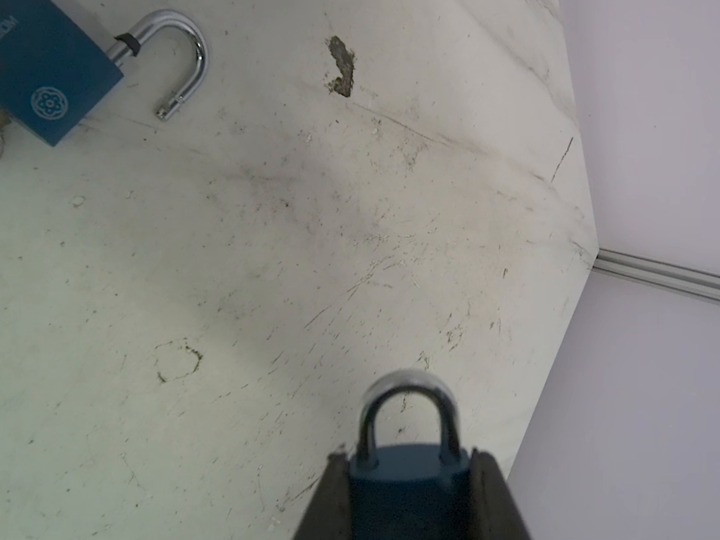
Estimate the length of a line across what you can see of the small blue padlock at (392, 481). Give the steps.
True size ≈ 2.2 cm
Opposite edges: (349, 481), (468, 481)
Size in pixels = 468 − 349 = 119 px
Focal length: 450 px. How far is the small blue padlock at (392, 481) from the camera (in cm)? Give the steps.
Distance from the camera = focal length × true size / size in pixels = 450 × 2.2 / 119 = 8.3 cm
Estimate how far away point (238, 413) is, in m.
0.251
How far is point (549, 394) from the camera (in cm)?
73.6
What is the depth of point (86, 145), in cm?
17.2
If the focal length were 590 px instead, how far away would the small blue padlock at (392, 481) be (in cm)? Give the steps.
Distance from the camera = focal length × true size / size in pixels = 590 × 2.2 / 119 = 10.9 cm
